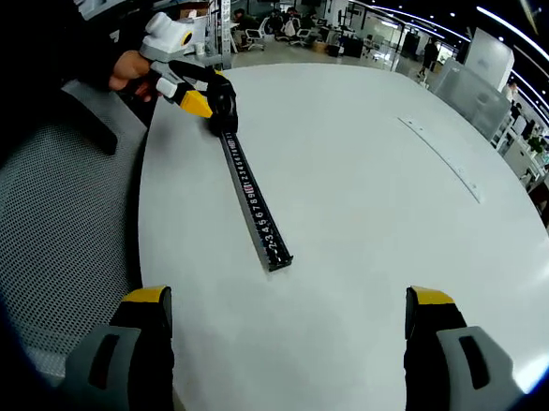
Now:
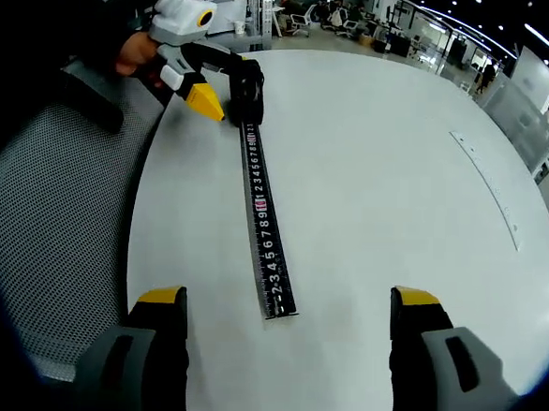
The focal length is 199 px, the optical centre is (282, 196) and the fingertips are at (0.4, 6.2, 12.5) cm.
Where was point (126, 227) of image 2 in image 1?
[131, 229]
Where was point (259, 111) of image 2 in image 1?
[234, 122]
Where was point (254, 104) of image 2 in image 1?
[230, 116]
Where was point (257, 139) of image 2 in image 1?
[236, 144]
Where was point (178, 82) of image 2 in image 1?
[172, 91]
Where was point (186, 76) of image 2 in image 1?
[179, 85]
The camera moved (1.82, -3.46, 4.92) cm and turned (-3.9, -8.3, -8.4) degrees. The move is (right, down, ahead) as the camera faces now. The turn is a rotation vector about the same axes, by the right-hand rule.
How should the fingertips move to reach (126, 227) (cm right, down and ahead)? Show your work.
Match in image 1: (131, 229)
Lens distortion: too large to triangulate
Depth by eye: about 19.6 cm
Right of the camera: about -20.3 cm
Down from the camera: about 4.0 cm
Offset = (right, down, depth) - fingertips = (-20.3, 4.0, 19.6) - (0.4, 6.2, 12.5) = (-20.7, -2.2, 7.1) cm
Between the fingers? no
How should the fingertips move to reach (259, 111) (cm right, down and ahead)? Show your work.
Match in image 1: (234, 122)
Lens distortion: small
Corrected for the turn = (234, 122) rotated by (3.9, 8.3, 8.4) degrees = (275, 104)
Disparity in x = 275 - 259 = 16 px
Pixels from centre = 275 - 282 = -7 px
Depth = (focal length * move right - pixels from centre * move ahead) / disparity = (199 * 1.82 - (-7) * 4.92) / 16 = (362.18 - (-34.44)) / 16 = 396.62 / 16 = 24.8 cm
Right of the camera: about -3.2 cm
Down from the camera: about -11.3 cm
Offset = (right, down, depth) - fingertips = (-3.2, -11.3, 24.8) - (0.4, 6.2, 12.5) = (-3.6, -17.5, 12.3) cm
Between the fingers? no
